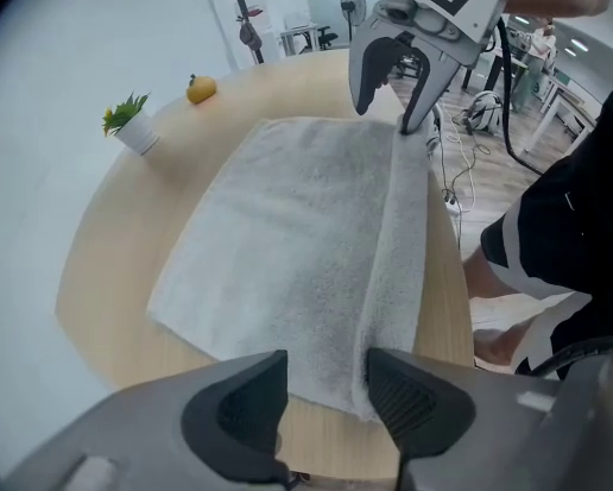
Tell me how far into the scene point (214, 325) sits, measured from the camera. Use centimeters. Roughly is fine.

roughly 13 centimeters

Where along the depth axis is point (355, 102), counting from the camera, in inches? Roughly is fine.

roughly 7 inches

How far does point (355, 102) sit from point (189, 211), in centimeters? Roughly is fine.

roughly 24 centimeters

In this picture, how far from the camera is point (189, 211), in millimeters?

roughly 205 millimeters

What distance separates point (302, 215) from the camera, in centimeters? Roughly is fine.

roughly 16 centimeters

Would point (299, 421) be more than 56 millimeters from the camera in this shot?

yes

